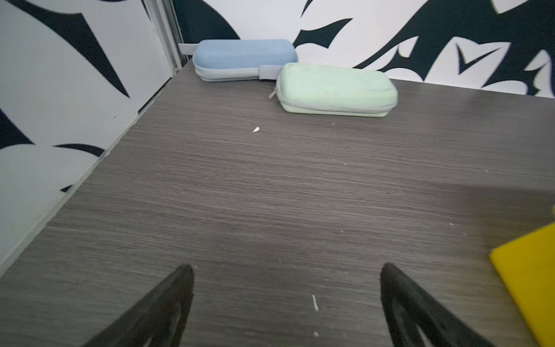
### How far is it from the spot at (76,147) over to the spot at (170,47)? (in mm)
Approx. 251 millimetres.

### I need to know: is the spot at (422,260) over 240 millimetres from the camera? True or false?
False.

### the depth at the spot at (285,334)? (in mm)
Approx. 135 millimetres.

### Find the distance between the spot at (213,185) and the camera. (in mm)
Approx. 206 millimetres.

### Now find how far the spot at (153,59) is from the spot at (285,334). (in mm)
Approx. 443 millimetres.

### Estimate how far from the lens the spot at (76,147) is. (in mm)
Approx. 248 millimetres.

